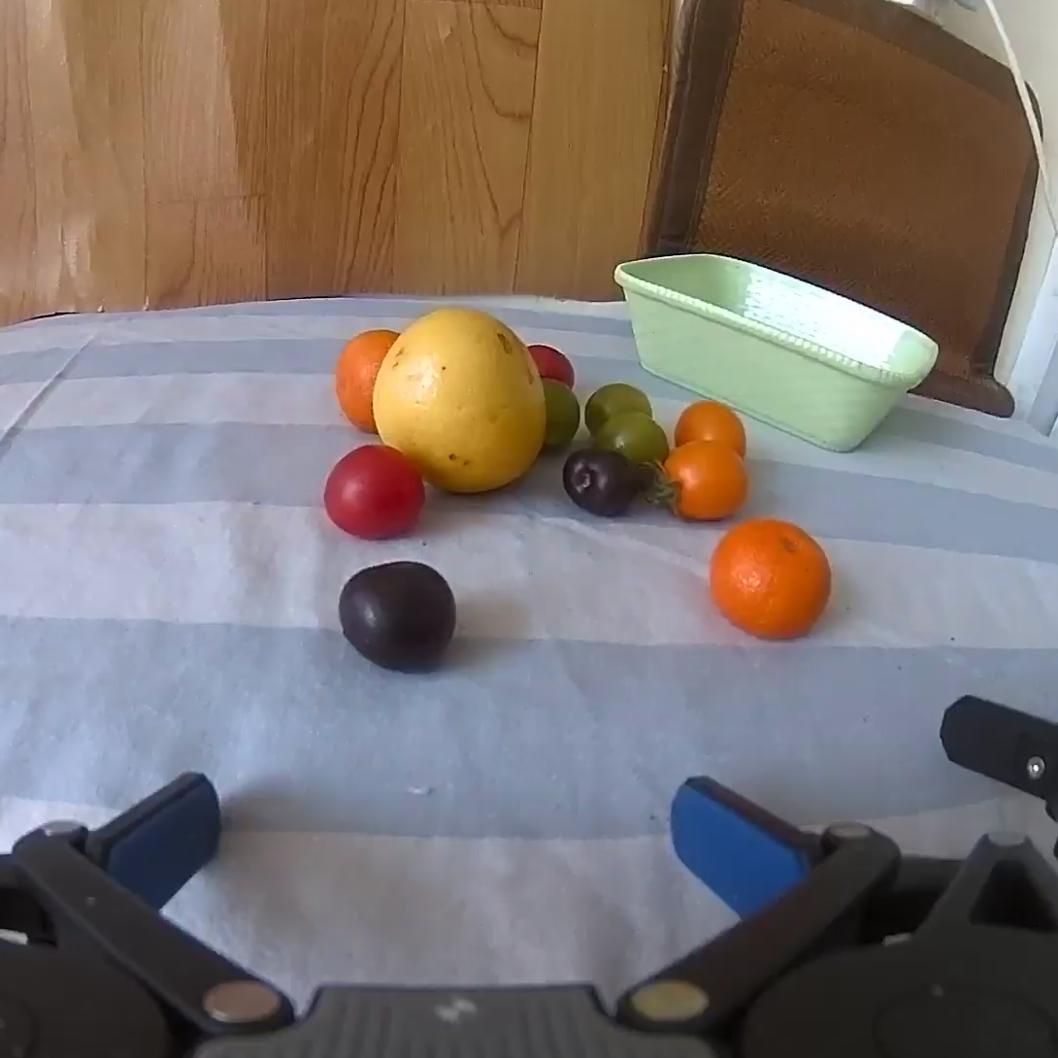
[request] Which one is deeper in the image, the dark plum-like fruit at x=396, y=609 or the orange tomato at x=364, y=346?
[reply] the orange tomato
[request] Please report the distance between the lens and the pale green basket at x=795, y=354. Give it in centimeters.
[reply] 29.4 centimetres
[request] The dark plum-like fruit at x=396, y=609: how wide? Give it in centimeters.
[reply] 2.8 centimetres
